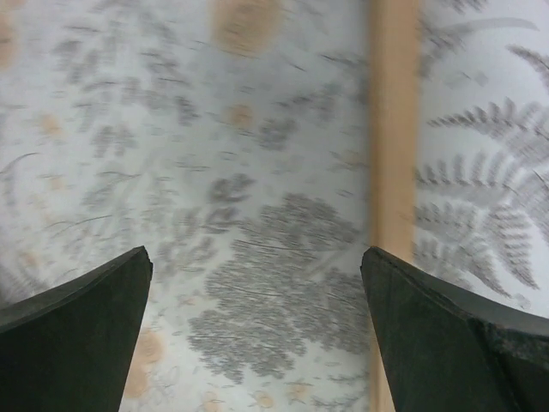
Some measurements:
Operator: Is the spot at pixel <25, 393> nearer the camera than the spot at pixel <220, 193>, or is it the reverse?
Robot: spot at pixel <25, 393>
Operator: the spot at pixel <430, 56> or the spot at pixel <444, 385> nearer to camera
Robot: spot at pixel <444, 385>
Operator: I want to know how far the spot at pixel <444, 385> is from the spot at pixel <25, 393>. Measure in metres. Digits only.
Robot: 0.088
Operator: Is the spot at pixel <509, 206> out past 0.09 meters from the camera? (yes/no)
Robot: yes
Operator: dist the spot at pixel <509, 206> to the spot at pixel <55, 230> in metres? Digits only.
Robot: 0.293
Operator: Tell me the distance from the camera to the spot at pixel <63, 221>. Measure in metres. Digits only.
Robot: 0.267
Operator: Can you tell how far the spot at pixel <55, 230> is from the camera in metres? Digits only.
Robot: 0.272
